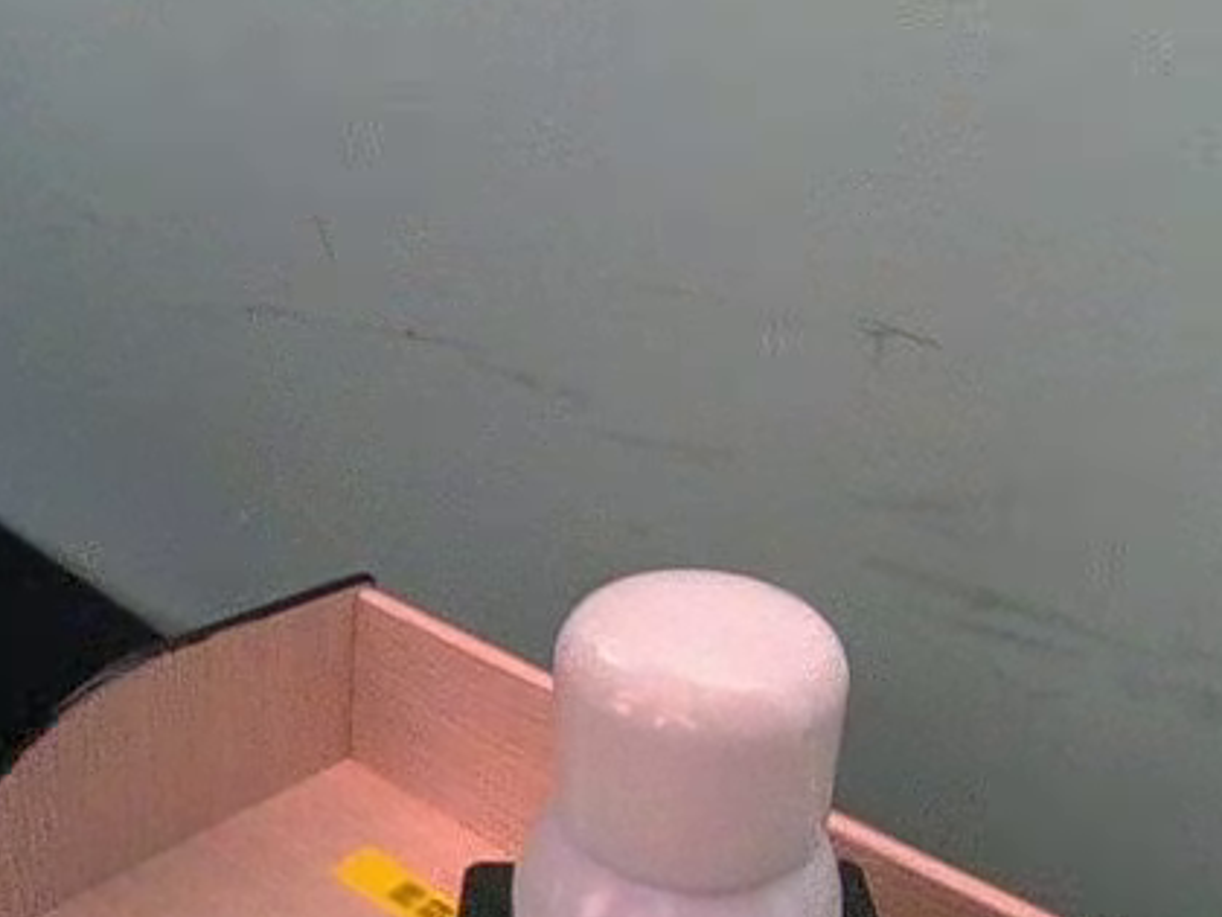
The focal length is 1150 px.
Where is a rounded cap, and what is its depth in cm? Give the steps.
Location: (696, 679)
Edges: (699, 572), (699, 889)
Apparent span = 889 − 572 = 317 px
Physical span ≈ 3.6 cm
Distance from the camera = focal length × physical span / apparent span = 1150 × 3.6 / 317 = 13.1 cm
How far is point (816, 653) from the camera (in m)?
0.126
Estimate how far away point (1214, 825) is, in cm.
26.9
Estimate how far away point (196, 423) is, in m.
0.494
